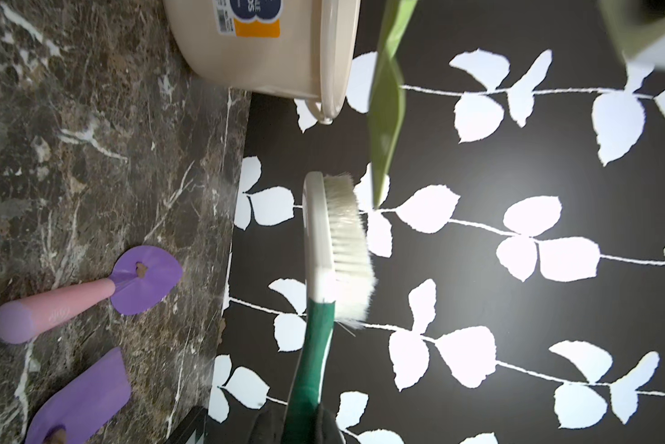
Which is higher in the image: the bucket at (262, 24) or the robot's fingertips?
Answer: the bucket at (262, 24)
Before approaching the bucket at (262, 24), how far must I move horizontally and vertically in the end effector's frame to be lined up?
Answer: 27 mm to the left, 131 mm up
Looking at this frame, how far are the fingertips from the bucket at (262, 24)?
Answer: approximately 292 mm
